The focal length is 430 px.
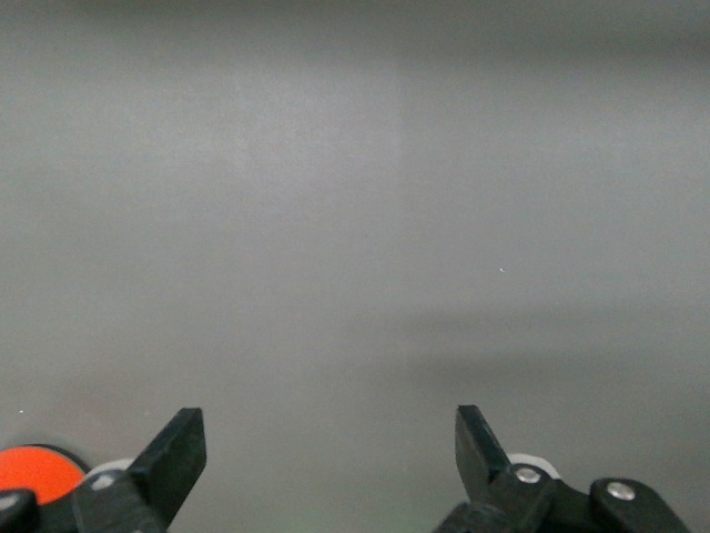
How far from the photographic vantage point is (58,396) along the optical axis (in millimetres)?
622

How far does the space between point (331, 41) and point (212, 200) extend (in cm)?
25.8

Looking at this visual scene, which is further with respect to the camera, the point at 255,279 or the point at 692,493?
the point at 692,493

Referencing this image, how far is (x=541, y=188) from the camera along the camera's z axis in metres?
0.574

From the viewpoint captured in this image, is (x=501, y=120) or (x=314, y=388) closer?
(x=501, y=120)

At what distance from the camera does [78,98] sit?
0.559 m

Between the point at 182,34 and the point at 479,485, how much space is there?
616mm

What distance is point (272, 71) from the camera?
0.553 metres

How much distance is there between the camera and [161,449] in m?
0.123

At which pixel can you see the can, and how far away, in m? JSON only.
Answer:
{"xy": [34, 472], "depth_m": 0.609}

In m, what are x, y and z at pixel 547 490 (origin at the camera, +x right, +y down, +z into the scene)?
(0.044, 0.051, 0.100)

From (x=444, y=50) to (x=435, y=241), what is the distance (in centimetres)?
24.5

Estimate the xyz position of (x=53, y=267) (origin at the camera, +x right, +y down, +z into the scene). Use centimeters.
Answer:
(-42.4, -0.6, 59.3)

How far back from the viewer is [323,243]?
0.586 metres

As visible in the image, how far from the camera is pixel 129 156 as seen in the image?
570 mm

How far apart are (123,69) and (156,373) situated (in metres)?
0.414

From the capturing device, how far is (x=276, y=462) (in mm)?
636
